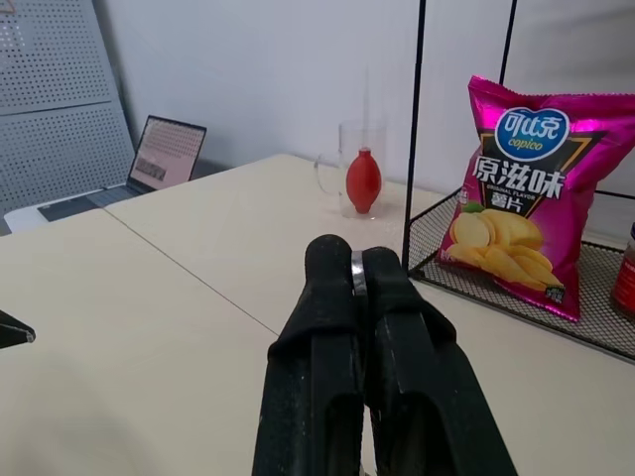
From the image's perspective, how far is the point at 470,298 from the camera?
0.383m

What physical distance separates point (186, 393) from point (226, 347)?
0.054m

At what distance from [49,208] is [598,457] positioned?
1193mm

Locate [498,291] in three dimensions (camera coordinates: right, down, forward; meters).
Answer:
(0.182, 0.053, 0.384)

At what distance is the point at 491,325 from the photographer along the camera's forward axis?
0.348 meters

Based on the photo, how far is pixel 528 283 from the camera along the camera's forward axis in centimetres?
35.7

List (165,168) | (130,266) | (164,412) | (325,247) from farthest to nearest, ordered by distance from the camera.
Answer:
(165,168) > (130,266) > (164,412) > (325,247)

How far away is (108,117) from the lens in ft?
4.357

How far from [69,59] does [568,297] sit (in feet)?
4.702

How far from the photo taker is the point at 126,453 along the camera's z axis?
0.251m

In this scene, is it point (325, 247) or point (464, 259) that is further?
point (464, 259)

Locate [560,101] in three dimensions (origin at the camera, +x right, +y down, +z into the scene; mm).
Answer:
(204, -113, 322)

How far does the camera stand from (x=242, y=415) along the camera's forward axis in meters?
0.274

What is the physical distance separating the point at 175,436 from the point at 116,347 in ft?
0.386

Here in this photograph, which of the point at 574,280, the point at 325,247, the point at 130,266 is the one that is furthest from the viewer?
the point at 130,266

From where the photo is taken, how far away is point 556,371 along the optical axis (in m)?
0.299

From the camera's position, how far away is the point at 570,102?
317 mm

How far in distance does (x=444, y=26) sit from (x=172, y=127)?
77.6 centimetres

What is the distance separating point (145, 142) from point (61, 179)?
0.368m

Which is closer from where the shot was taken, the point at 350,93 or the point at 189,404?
the point at 189,404

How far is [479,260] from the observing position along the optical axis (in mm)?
371

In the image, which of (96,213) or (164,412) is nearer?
(164,412)

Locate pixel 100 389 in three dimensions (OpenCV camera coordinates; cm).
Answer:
(-16.4, 11.7, 29.8)
